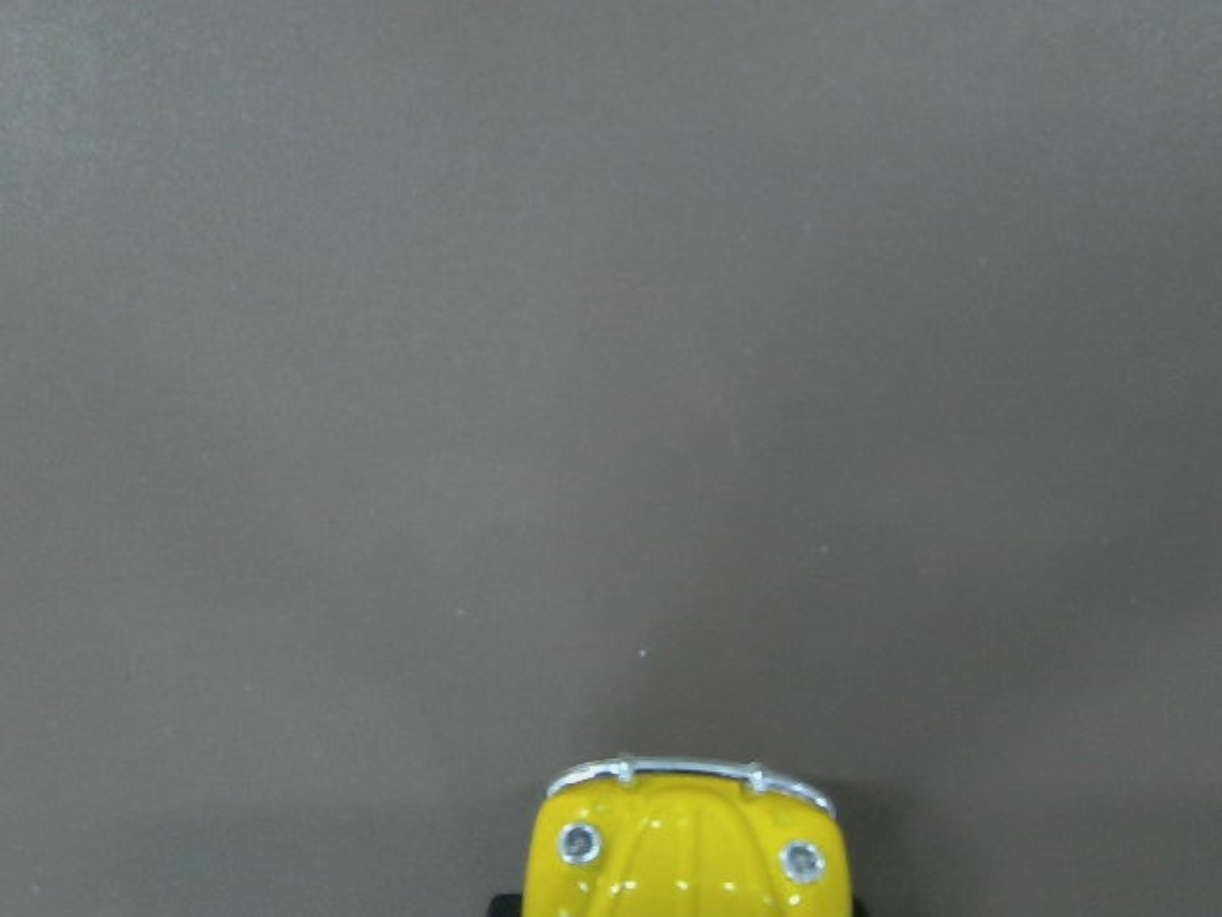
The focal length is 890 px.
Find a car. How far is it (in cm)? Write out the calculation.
Position in the image: (638, 835)
Endpoints: (533, 835), (841, 835)
Size in the image = 841 − 533 = 308 px
Real size ≈ 4.5 cm
Depth = focal length × real size ÷ size in the image = 890 × 4.5 ÷ 308 = 13.0 cm
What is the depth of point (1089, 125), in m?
0.159
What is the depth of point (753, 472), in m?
0.166
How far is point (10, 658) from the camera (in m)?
0.173
